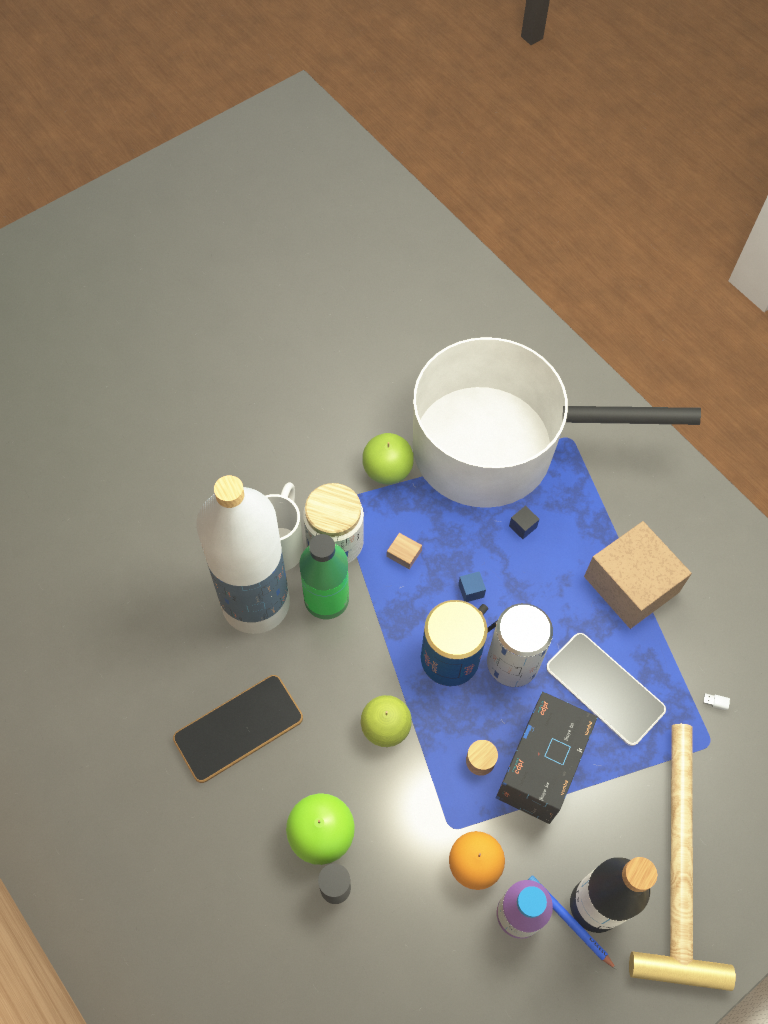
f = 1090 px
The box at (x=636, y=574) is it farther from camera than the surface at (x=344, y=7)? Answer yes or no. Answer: No.
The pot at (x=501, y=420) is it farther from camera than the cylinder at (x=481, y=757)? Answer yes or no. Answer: Yes.
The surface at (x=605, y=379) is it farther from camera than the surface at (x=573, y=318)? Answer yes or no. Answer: No.
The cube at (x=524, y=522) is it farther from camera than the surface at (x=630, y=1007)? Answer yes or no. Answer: Yes.
